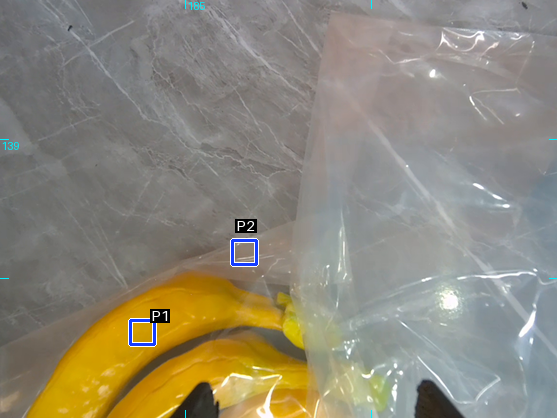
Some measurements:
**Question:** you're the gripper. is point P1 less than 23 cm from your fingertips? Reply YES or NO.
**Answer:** YES

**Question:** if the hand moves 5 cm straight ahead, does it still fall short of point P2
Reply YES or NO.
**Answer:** YES

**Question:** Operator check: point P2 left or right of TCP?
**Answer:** left

